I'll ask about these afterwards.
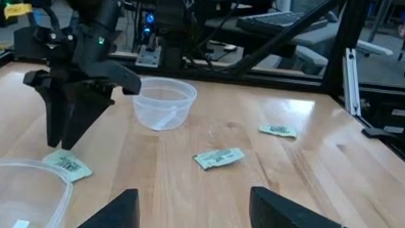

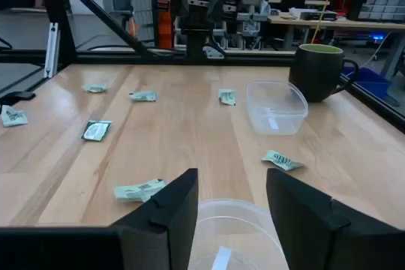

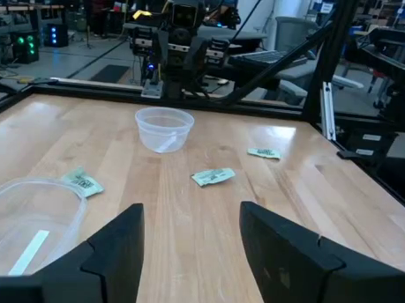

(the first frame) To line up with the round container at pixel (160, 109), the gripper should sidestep left.
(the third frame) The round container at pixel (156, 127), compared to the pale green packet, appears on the right side in the image.
